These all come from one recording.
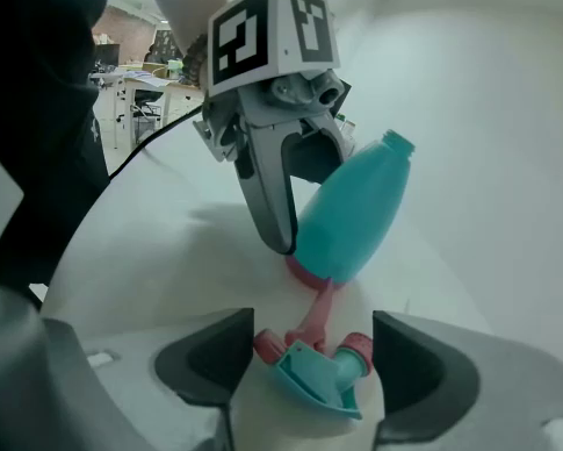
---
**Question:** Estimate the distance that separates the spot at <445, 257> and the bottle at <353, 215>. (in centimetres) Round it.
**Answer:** 107

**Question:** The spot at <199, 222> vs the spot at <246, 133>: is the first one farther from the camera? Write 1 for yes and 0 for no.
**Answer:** 1

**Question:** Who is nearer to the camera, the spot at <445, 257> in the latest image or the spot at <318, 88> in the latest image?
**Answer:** spot at <318, 88> in the latest image

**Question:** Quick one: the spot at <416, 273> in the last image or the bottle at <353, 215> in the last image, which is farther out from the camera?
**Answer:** spot at <416, 273> in the last image

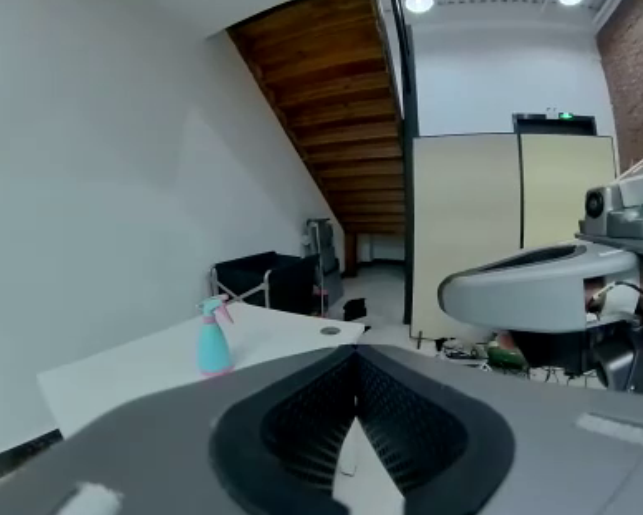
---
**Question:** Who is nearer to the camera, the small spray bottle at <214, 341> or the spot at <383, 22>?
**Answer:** small spray bottle at <214, 341>

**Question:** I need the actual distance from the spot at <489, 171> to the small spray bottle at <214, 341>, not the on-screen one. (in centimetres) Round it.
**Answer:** 199

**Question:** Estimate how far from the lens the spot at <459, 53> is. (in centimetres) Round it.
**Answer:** 348

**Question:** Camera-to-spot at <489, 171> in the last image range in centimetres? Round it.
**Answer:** 156

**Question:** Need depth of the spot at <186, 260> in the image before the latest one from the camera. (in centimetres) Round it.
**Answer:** 13

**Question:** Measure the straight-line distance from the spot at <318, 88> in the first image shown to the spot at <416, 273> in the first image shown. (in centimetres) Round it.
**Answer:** 29

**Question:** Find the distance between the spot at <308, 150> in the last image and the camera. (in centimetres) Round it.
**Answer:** 265

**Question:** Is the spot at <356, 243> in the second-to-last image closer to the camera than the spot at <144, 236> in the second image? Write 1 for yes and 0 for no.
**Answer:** 1

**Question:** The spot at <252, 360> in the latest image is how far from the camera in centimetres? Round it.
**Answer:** 66

